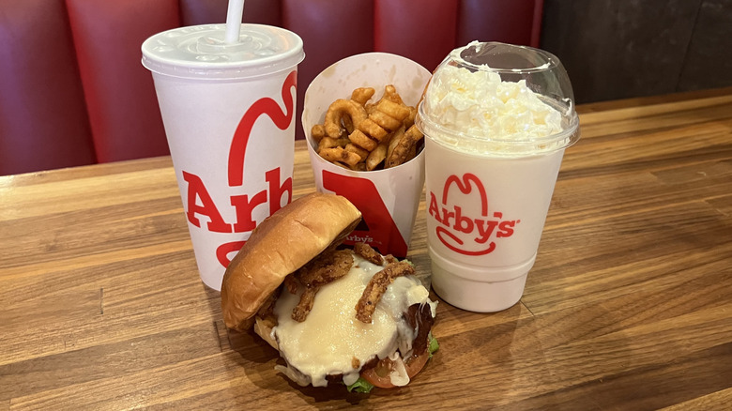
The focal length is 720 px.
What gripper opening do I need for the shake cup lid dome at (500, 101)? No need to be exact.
9 cm
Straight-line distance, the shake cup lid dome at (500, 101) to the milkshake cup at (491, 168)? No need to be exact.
4 cm
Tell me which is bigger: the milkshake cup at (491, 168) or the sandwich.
the milkshake cup
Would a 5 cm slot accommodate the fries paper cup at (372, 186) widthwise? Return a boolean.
false
